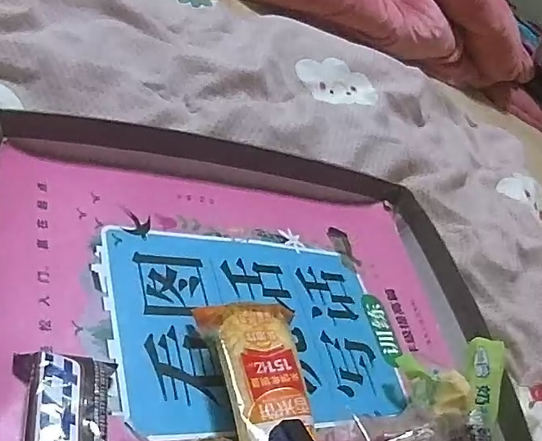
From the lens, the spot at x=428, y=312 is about 34cm away.
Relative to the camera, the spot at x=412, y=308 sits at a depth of 33cm.
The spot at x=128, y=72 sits 35cm from the camera.
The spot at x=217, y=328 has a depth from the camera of 22cm.
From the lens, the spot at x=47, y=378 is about 16cm away.
